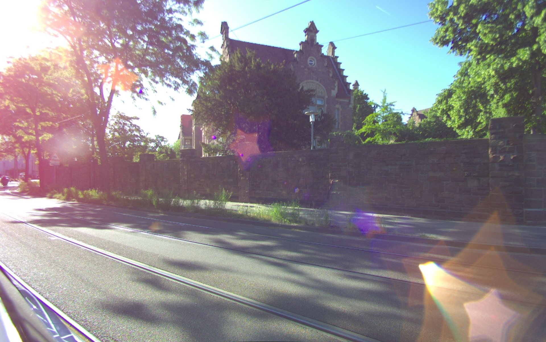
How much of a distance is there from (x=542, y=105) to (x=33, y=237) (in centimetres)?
2098

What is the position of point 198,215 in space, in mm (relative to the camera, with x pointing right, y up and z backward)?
(-2463, -1570, -10015)

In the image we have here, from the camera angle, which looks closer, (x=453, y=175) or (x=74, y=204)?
(x=453, y=175)

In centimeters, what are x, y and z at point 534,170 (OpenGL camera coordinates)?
(678, -2, -723)

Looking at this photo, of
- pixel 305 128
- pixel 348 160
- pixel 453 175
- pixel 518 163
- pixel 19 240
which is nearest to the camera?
pixel 19 240

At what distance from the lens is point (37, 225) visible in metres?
8.87

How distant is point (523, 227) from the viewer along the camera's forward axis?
701cm

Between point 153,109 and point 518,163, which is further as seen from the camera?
point 153,109

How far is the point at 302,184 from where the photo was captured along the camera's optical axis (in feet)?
37.8

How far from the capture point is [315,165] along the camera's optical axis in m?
11.1

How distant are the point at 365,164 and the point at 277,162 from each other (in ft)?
12.7

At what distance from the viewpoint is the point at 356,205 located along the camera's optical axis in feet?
32.7

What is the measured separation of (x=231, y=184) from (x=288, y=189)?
3.44 m

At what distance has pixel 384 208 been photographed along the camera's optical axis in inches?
371

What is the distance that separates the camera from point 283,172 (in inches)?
476

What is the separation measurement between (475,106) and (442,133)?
59624mm

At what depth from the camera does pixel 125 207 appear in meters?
13.2

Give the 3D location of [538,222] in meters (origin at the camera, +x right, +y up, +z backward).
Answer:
(6.74, -1.27, -7.10)

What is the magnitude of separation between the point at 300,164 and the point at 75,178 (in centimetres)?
2577

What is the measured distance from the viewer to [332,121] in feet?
65.3

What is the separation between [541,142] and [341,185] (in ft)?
17.9

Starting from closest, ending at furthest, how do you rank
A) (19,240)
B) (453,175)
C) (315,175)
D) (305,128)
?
(19,240), (453,175), (315,175), (305,128)

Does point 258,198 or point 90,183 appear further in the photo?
point 90,183
